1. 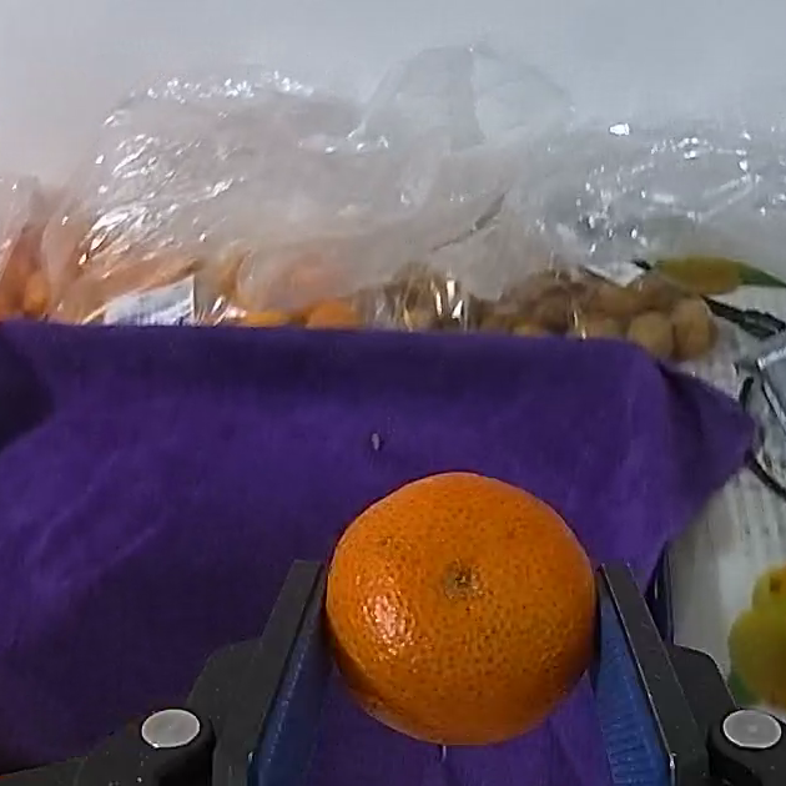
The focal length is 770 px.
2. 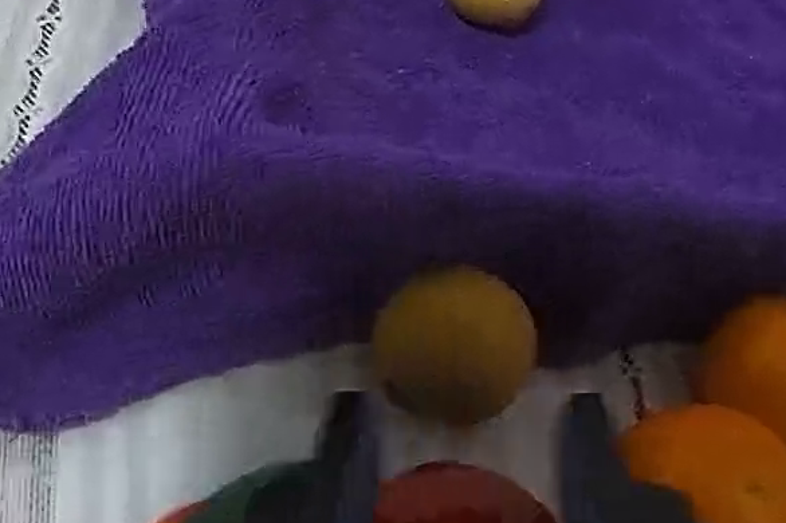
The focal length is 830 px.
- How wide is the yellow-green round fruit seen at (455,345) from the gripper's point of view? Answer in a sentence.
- It measures about 1.0 inches.
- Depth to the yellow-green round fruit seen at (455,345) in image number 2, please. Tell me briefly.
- Estimated at 5.1 inches.
